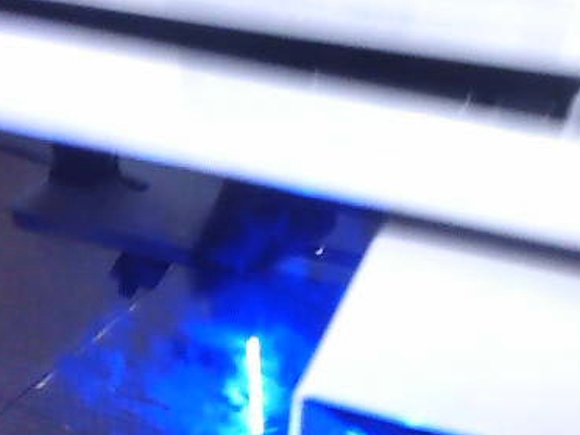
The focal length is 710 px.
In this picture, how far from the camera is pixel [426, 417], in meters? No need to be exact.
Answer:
0.08 m
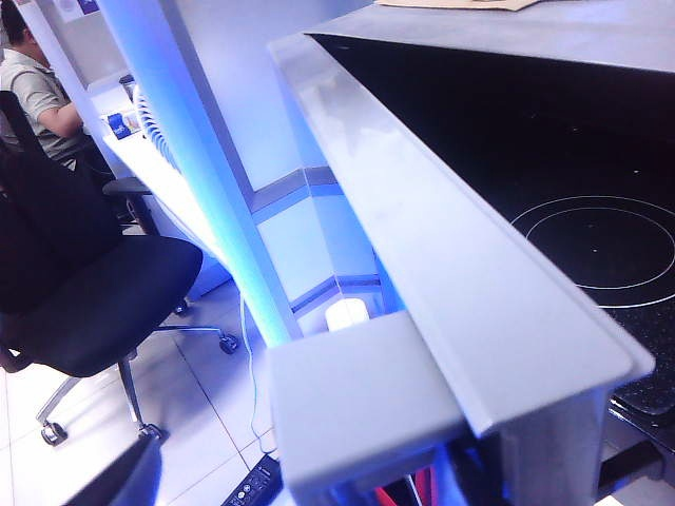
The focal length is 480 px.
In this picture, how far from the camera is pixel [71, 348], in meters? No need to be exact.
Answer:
0.83 m
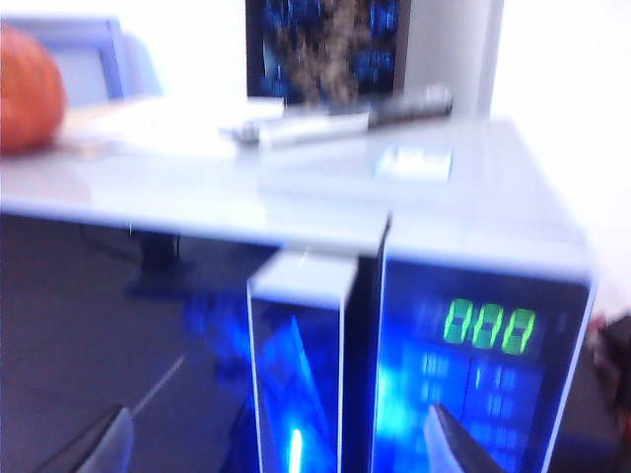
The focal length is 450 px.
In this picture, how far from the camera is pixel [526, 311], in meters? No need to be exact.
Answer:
0.17 m
